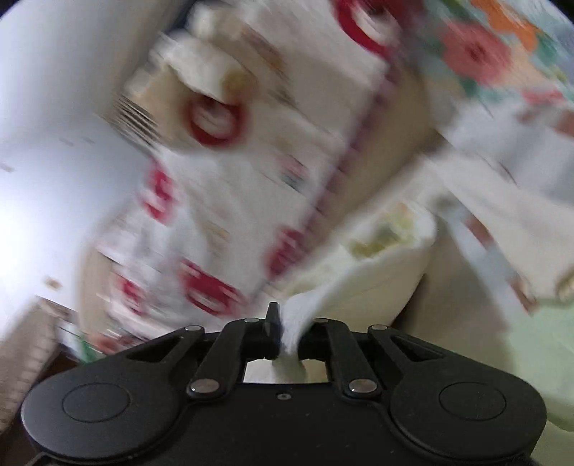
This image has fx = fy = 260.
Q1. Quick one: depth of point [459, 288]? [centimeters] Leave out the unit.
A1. 23.1

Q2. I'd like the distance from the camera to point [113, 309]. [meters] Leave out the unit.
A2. 1.165

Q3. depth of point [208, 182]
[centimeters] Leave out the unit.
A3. 69.7

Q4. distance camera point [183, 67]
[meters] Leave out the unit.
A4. 0.498

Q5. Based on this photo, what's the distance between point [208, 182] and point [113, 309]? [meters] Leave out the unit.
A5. 0.992

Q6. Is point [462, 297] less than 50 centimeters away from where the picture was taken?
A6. yep

